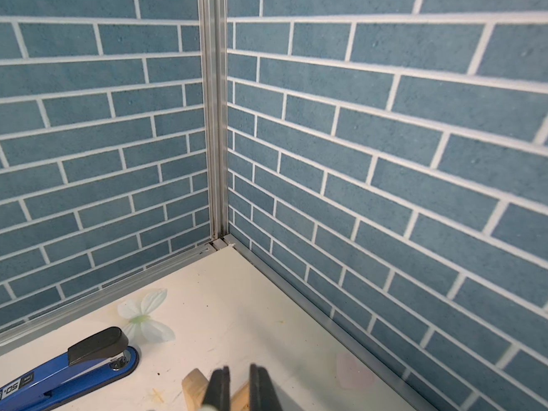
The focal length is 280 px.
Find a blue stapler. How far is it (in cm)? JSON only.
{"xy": [100, 360], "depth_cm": 35.4}
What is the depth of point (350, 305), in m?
0.437
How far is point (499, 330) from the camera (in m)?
0.282
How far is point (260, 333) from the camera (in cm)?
43.7
